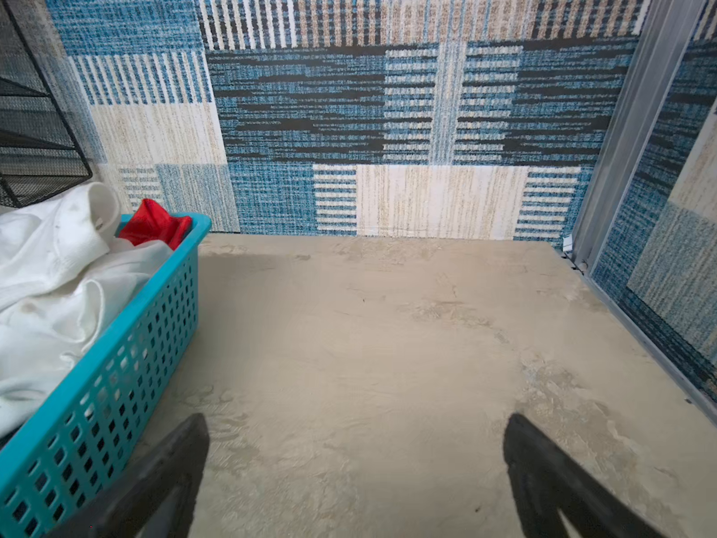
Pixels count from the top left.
1. distance camera the point at (218, 375)
Report lengths in mm. Answer in JSON.
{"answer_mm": 274}
2. Has the point at (460, 20) got more than 650 millimeters of space between it and the camera? Answer in JSON.
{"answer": false}
3. How much distance separates the camera from the point at (226, 374), in mm? Answer in JSON.
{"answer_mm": 275}
4. Depth estimate for the point at (442, 124), please. Report lengths in mm. Answer in JSON.
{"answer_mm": 429}
5. At what distance from the camera does the point at (622, 341) appear, in mm? Answer in JSON.
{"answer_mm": 304}
